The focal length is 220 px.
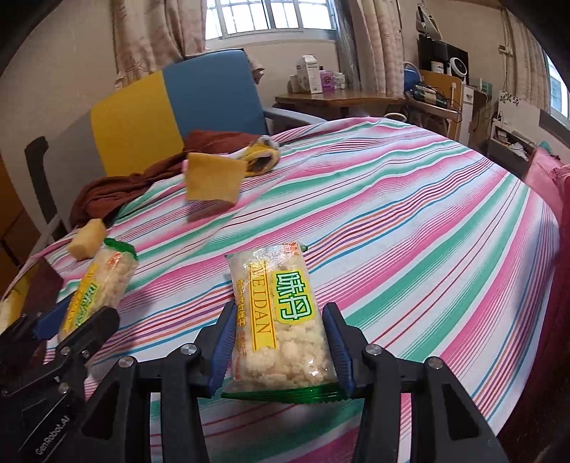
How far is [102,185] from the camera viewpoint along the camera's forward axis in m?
0.315

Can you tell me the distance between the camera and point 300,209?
0.236m

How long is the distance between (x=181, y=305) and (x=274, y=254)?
9.3 cm

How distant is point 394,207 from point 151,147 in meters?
0.919

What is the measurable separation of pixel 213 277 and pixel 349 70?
1.553 m

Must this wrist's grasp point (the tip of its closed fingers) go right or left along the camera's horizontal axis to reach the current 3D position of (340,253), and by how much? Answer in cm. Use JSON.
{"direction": "right", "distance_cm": 5.0}

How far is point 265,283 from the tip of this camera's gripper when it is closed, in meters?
0.019

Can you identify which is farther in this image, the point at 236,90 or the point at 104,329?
the point at 236,90

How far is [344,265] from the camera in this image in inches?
6.65

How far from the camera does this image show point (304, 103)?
0.840 m

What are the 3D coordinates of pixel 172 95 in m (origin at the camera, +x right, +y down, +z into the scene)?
(-0.444, -0.636, 0.662)

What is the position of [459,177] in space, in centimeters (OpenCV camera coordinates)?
(28.4, -11.2, 24.6)

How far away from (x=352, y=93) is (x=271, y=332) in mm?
1208

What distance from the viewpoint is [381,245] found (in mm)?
177

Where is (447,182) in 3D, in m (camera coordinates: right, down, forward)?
(0.246, -0.098, 0.241)

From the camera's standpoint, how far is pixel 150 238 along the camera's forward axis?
250 millimetres

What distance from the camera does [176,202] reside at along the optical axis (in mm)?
307

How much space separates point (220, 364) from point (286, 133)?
420 mm

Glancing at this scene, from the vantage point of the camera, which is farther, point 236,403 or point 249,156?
point 249,156

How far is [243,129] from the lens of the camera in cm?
83.7

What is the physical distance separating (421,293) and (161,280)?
0.751ft

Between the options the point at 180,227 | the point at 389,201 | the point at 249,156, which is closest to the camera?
the point at 389,201

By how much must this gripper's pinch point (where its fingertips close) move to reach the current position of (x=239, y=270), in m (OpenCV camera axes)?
(-0.027, -0.023, 0.009)

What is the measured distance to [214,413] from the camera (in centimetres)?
10.0

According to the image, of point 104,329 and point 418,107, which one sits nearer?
point 104,329

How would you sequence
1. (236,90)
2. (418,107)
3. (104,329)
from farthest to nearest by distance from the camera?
(418,107) > (236,90) > (104,329)

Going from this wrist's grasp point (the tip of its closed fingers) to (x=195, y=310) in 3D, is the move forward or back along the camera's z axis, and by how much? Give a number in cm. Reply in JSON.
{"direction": "forward", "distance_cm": 3.1}
